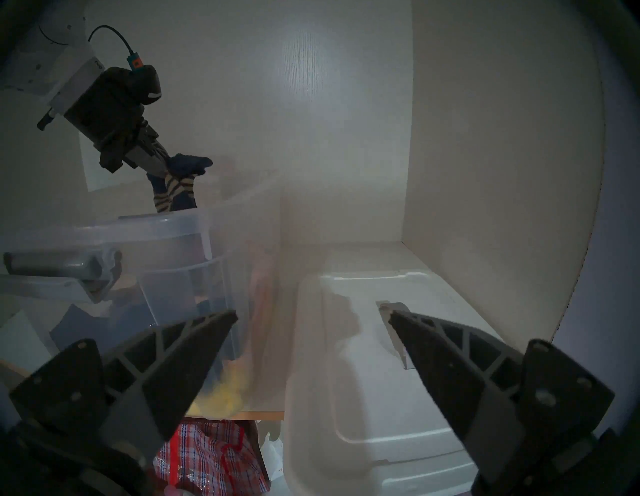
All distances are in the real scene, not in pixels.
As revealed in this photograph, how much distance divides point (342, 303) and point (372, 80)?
0.55 m

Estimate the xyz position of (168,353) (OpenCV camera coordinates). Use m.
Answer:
(-0.044, 0.033, 0.067)

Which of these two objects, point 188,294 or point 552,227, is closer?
point 188,294

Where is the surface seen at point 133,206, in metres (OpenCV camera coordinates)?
(-0.544, -0.112, 0.663)

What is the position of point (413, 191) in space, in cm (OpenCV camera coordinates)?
(26.1, -14.3, 64.1)

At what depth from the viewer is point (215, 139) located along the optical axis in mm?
615

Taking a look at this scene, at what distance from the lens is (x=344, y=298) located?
0.43 m

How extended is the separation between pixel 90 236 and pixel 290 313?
1.065 ft

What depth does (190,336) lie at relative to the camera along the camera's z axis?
3.05 inches

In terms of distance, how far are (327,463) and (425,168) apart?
59.2 centimetres

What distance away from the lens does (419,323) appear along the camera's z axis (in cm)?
8.8

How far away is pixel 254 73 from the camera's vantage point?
0.56 meters

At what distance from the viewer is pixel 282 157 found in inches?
25.29

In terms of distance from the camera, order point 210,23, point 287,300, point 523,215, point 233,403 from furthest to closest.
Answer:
point 210,23
point 287,300
point 523,215
point 233,403

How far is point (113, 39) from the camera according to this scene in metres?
0.48

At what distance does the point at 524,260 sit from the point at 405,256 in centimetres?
33.9

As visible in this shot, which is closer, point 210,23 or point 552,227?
point 552,227

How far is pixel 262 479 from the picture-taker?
0.64 m

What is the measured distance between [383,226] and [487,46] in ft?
1.64

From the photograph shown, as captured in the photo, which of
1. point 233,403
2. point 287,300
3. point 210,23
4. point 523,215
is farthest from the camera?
point 210,23

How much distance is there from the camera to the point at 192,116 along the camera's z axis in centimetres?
59.0

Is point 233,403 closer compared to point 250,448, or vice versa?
point 233,403

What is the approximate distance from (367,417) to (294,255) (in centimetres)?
46.8
